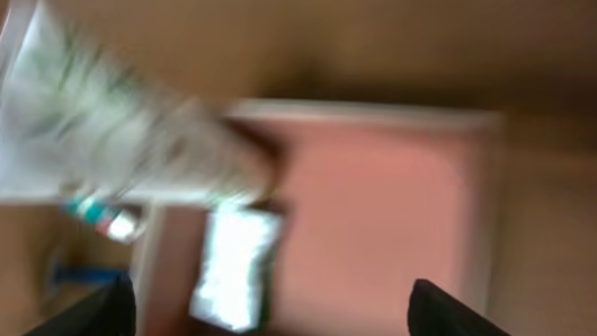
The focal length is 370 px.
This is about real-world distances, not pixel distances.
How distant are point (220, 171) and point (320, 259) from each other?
10.5cm

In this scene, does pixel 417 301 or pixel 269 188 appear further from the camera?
pixel 269 188

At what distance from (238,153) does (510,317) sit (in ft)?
0.680

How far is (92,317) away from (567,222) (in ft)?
0.869

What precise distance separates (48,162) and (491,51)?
0.932 ft

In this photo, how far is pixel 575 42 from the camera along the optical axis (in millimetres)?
254

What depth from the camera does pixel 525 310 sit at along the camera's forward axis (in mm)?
234

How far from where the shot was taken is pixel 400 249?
264 millimetres

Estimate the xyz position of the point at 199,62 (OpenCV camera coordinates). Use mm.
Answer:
(-100, -107, 365)

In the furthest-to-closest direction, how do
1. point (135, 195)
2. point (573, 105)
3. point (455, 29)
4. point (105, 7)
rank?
point (105, 7) → point (455, 29) → point (573, 105) → point (135, 195)

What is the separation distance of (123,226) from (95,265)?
0.059 m

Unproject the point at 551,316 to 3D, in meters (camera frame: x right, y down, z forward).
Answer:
(0.152, 0.090, 0.229)

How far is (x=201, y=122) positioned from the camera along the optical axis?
0.230 m

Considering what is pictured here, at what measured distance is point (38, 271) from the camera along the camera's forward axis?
1.295 feet

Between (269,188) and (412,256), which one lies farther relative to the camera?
(269,188)

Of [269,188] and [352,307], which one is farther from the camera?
[269,188]

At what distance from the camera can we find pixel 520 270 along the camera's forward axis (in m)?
0.239

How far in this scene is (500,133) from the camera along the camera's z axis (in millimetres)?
258

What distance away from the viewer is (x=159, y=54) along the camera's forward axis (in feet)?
1.271

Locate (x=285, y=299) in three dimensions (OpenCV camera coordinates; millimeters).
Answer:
(-11, 104, 287)

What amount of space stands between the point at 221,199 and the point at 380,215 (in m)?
0.117

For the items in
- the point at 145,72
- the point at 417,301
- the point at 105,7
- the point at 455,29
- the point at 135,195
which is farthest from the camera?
the point at 105,7

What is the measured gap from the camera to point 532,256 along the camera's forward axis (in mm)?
239
